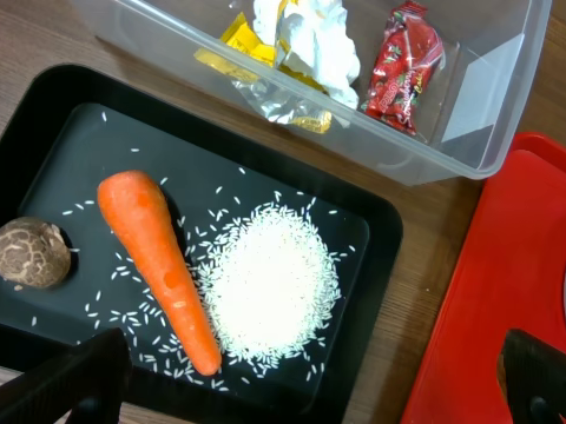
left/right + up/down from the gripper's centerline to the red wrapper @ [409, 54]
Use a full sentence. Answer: Getting the TCP in line with the red wrapper @ [409, 54] takes 7.8 centimeters right and 5.1 centimeters up.
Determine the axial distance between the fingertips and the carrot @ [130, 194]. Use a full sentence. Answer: For the fingertips to be even with the carrot @ [130, 194], the arm must advance 15.3 centimeters.
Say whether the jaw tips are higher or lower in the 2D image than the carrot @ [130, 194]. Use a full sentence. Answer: The jaw tips are lower in the 2D image.
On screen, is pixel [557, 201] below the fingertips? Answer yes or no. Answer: No.
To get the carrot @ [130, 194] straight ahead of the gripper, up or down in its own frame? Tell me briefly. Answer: Move down.
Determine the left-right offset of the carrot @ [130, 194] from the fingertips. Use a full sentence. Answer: Relative to the jaws, the side-to-side position of the carrot @ [130, 194] is 11.9 centimeters left.
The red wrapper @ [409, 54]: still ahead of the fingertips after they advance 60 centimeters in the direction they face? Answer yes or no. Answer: No
